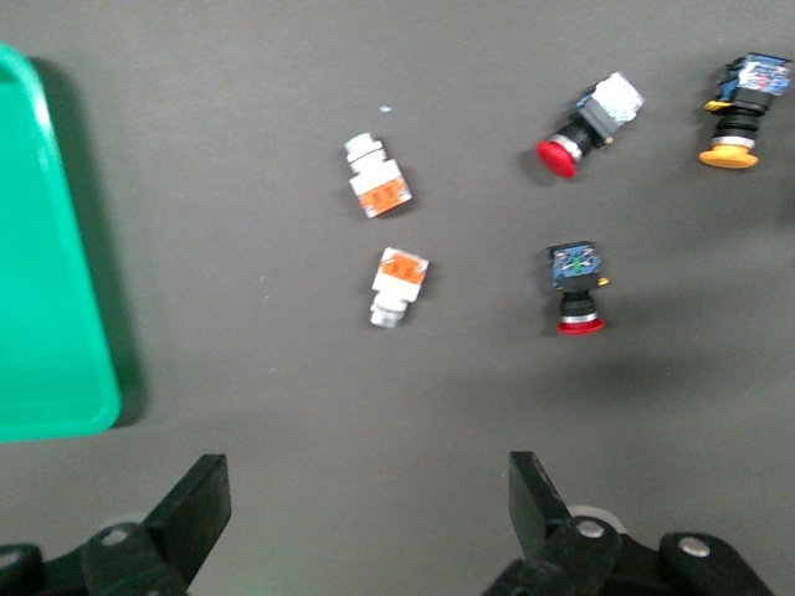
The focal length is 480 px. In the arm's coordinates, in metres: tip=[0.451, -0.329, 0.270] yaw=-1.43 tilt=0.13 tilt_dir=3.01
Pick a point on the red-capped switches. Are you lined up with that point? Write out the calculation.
Red-capped switches: pixel (576, 287)
Spot straight below the gripper: (399, 314)
Error right in the picture ≈ 0.147 m
Error up in the picture ≈ 0.023 m
Picture right, in the arm's axes = (cos(yaw), sin(yaw)) = (cos(-1.43), sin(-1.43)) = (0.140, -0.990)
Picture up, in the arm's axes = (-sin(yaw), cos(yaw)) = (0.990, 0.140)
Move = error right · picture right + error up · picture up = 0.147 · (0.140, -0.990) + 0.023 · (0.990, 0.140) = (0.043, -0.142) m
Goal = tip + move = (0.451, -0.329) + (0.043, -0.142) = (0.494, -0.471) m
Distance to move = √(0.043² + (-0.142)²) = 0.148 m
Lined up (within 0.02 m)? 0.148 ≥ 0.02, so no
